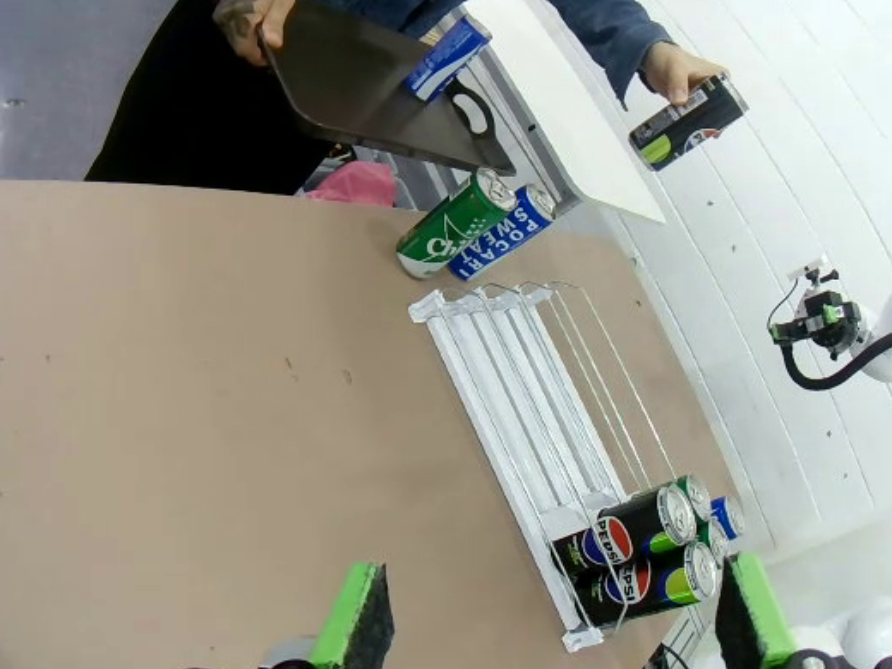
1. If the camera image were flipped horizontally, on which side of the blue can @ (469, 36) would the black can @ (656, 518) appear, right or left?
left
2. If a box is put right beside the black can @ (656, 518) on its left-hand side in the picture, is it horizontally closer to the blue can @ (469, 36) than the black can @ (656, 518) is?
yes
